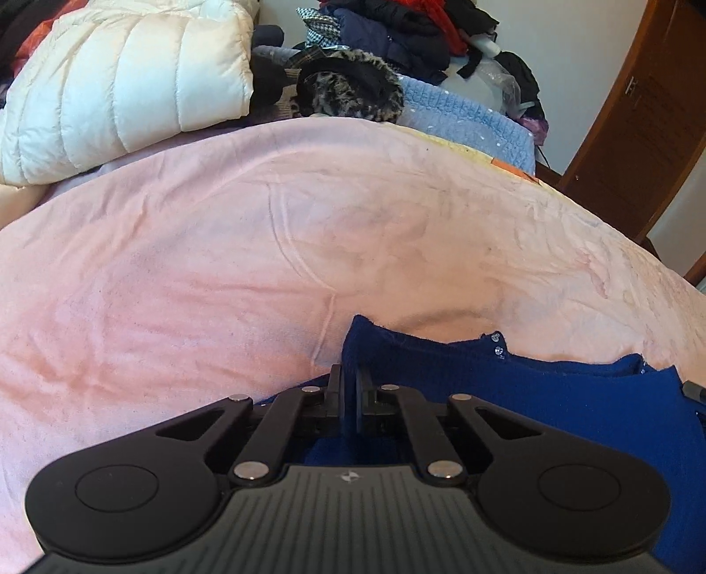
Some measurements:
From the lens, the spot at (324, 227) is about 0.219 m away.
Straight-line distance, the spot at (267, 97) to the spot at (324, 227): 0.217 m.
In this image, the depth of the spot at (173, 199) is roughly 0.224 m.
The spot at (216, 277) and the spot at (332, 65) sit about 0.319 m from each other.
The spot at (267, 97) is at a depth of 0.320 m.
